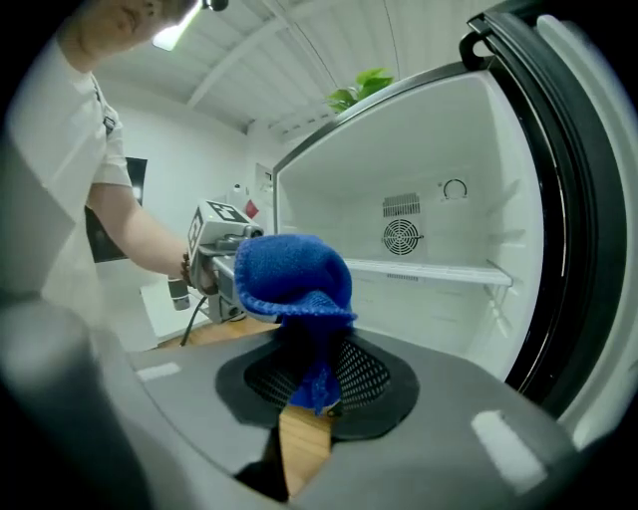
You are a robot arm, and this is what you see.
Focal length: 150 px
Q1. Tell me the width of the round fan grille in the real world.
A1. 7.9 centimeters

